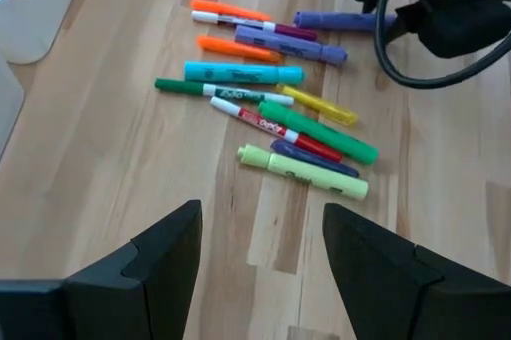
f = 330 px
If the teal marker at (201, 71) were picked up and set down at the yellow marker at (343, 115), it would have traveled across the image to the right.
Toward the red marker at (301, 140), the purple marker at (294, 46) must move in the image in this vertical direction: down.
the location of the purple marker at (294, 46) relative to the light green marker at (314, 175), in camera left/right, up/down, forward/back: 0.010 meters left, 0.134 meters up and 0.045 meters forward
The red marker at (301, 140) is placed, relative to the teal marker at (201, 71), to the right in this shot.
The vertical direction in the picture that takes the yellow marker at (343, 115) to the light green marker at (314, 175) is down.
